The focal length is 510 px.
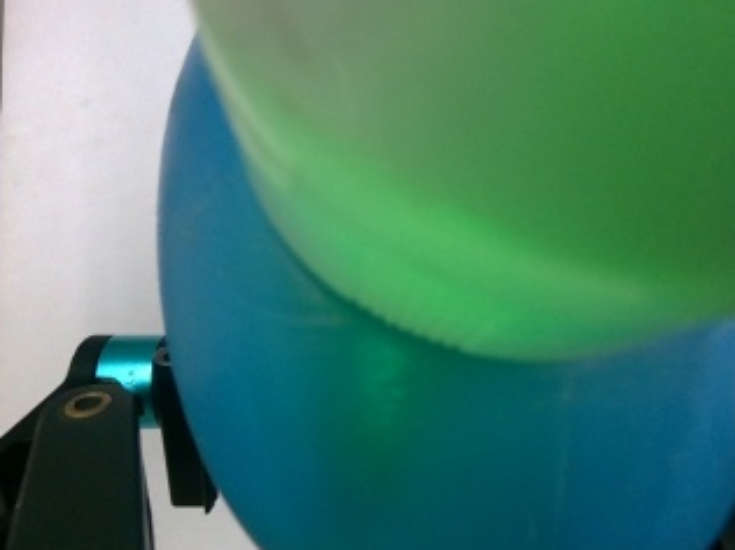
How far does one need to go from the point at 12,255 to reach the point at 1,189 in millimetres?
33

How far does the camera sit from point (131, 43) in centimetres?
23.9

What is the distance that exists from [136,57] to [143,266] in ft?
0.360

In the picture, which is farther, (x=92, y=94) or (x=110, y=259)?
(x=92, y=94)

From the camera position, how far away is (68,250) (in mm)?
203

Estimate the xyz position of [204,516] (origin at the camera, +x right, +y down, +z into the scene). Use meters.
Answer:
(-0.058, 0.086, 0.176)

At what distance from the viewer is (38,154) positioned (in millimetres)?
216

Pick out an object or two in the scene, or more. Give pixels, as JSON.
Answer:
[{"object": "blue bottle", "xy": [460, 439]}]

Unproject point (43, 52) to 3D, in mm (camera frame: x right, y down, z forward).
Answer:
(-159, -110, 234)

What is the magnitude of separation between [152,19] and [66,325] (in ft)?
0.517

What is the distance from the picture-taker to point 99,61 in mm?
234

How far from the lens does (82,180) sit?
0.214 metres

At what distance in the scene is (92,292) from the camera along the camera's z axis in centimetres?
19.8

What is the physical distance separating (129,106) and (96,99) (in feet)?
0.055

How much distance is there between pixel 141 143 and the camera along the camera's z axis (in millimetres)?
222

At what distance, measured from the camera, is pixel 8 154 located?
0.215m
